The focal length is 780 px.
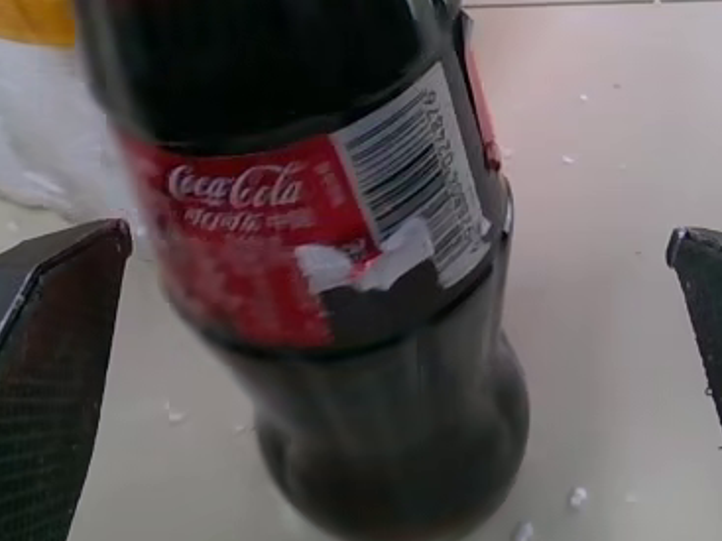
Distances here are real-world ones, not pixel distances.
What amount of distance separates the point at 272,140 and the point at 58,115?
0.116 metres

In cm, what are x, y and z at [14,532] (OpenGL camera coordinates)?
(-3.0, -2.3, -6.6)

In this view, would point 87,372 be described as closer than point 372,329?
Yes

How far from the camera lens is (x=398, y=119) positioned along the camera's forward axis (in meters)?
0.090

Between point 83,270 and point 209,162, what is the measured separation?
1.9 centimetres

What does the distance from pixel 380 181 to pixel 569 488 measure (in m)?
0.099

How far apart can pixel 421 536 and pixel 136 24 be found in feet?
0.389

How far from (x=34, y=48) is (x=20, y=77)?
0.019 m

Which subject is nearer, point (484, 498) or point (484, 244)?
point (484, 244)

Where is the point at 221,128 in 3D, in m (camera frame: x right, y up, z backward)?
(-0.016, 0.016, -0.087)

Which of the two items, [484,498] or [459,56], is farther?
[484,498]

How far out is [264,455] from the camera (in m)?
0.182

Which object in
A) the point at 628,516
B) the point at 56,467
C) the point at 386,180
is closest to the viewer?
the point at 56,467

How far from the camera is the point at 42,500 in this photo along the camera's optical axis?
0.070 m

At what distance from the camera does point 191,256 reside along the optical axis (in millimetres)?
103

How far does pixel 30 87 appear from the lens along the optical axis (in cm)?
17.7

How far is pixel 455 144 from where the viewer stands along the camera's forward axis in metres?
0.098

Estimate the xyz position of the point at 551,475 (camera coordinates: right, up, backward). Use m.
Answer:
(0.039, -0.042, -0.169)

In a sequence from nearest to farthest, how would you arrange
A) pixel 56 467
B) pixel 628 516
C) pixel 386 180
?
1. pixel 56 467
2. pixel 386 180
3. pixel 628 516

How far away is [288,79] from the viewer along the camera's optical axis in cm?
8.4

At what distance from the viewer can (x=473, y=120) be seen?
0.334 ft

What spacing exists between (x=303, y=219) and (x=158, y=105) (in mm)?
22

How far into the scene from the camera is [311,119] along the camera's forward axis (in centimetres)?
8.6
